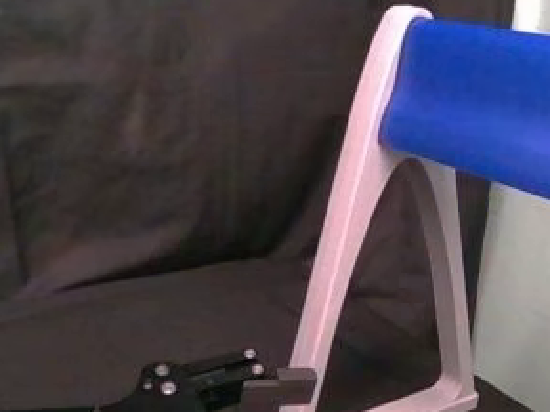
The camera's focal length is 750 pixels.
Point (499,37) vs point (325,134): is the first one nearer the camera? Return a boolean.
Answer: True
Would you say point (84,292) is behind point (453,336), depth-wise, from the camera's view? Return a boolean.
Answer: True
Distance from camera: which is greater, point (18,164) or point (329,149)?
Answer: Farther: point (329,149)
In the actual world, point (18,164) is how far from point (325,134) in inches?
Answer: My estimate is 11.6 inches.
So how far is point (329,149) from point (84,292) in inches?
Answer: They're about 11.1 inches apart.
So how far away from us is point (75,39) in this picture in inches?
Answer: The depth is 26.4 inches.
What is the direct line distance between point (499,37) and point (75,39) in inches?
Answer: Around 16.4 inches.
